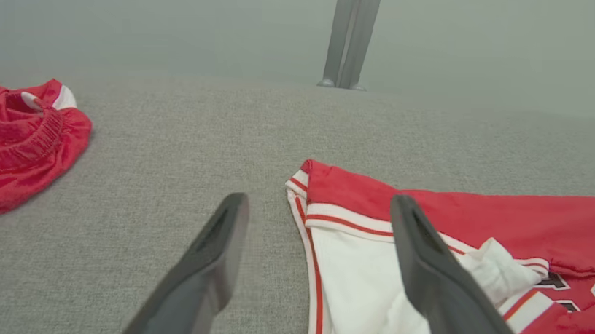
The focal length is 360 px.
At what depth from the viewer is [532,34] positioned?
74.5cm

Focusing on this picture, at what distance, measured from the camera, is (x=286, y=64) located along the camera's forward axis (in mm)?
754

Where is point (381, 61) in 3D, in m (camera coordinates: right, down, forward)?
(0.178, -0.222, 0.757)

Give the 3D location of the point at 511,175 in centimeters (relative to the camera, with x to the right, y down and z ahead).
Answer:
(21.2, 0.8, 34.5)

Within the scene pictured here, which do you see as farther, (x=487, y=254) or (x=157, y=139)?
(x=157, y=139)

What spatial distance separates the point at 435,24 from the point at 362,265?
652mm

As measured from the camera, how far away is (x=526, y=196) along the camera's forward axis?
0.31 m

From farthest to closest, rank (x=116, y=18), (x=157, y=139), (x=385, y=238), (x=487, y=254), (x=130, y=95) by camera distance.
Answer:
(x=116, y=18)
(x=130, y=95)
(x=157, y=139)
(x=385, y=238)
(x=487, y=254)

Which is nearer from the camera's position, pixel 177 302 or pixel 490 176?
pixel 177 302

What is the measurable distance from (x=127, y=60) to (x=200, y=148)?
0.51 metres

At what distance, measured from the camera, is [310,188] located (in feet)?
0.82

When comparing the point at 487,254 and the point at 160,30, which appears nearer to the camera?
the point at 487,254

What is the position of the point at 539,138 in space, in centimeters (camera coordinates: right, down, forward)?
(29.6, -3.5, 42.5)

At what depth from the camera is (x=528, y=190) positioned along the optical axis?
32.9cm

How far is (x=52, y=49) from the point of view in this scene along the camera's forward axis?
69.4cm

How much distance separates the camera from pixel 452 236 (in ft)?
0.81

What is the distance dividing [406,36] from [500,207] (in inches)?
20.96

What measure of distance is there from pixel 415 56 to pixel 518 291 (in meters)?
0.64

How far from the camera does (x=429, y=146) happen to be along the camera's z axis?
366mm

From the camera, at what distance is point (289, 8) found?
2.251ft

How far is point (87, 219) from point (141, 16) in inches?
21.75

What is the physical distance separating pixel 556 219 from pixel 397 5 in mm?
541

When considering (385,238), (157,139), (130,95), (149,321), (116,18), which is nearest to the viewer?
(149,321)
